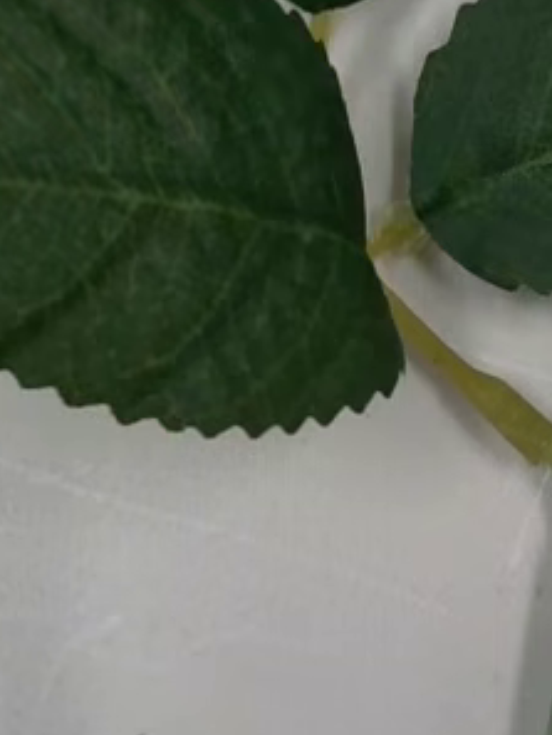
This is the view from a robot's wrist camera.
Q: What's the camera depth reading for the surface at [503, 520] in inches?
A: roughly 3.7 in
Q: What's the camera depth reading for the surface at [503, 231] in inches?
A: roughly 3.5 in
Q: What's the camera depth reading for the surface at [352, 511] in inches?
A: roughly 3.8 in
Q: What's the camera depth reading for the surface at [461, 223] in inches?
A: roughly 3.5 in
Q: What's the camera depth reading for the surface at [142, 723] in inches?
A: roughly 3.9 in
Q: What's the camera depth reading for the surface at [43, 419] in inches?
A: roughly 3.9 in
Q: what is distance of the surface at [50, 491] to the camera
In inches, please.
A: roughly 3.9 in
